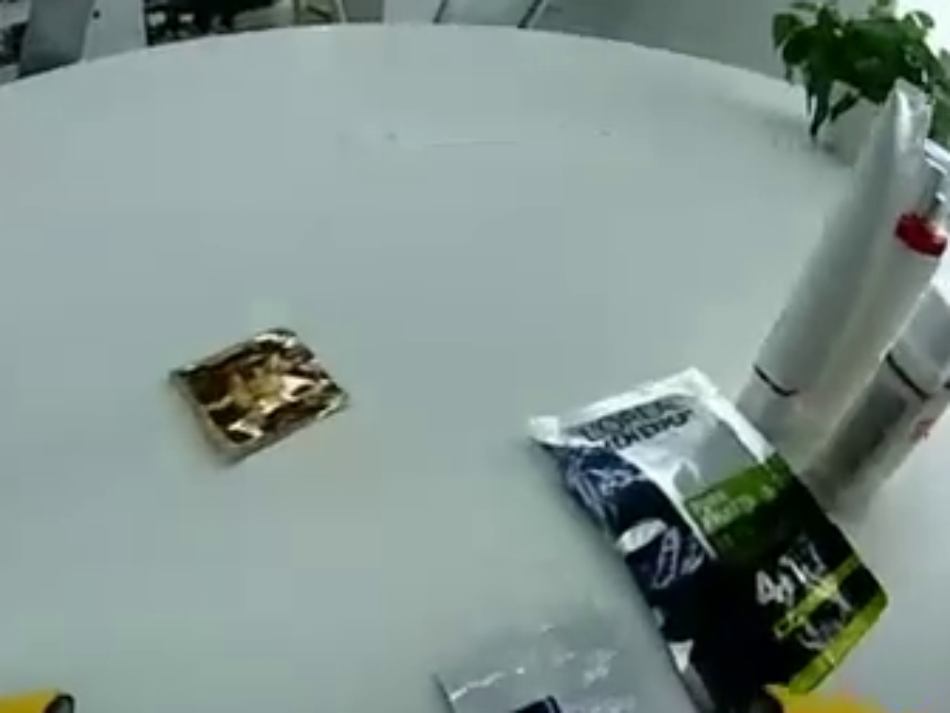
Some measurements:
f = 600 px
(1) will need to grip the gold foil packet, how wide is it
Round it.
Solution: About 6 centimetres.
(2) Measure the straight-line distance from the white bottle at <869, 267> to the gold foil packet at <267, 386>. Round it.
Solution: About 27 centimetres.
